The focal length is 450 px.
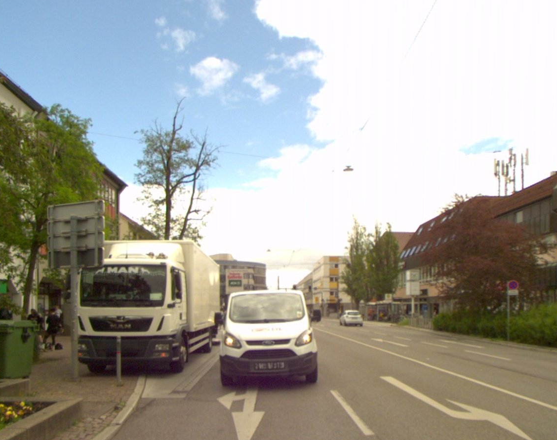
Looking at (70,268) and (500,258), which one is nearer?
(70,268)

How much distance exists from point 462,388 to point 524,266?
1511 centimetres

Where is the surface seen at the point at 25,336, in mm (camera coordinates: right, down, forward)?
(-4746, 2173, 7992)

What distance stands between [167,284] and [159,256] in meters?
1.58

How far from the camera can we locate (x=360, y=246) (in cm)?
7730

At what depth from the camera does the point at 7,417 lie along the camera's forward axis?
516 cm

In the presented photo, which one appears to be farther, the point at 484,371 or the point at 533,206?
the point at 533,206

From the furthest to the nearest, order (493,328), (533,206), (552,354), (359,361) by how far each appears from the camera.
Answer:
1. (533,206)
2. (493,328)
3. (552,354)
4. (359,361)

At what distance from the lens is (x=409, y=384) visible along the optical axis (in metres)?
8.90

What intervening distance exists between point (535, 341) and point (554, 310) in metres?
1.39

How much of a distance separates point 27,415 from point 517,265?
21.6m

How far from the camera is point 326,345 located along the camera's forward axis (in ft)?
61.5

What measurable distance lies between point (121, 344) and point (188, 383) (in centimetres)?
175

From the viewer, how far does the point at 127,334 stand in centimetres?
964

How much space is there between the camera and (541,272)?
25999 mm

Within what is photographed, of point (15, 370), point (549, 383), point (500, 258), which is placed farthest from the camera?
point (500, 258)

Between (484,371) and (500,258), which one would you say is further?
(500,258)

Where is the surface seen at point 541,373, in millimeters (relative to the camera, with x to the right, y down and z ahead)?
(6400, 3765, 10643)

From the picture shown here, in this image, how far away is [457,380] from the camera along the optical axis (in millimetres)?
9344

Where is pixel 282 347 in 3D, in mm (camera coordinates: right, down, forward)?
(53, 2599, 8811)

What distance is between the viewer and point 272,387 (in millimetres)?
9004

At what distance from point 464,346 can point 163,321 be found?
1398 cm

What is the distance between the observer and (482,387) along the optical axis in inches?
333
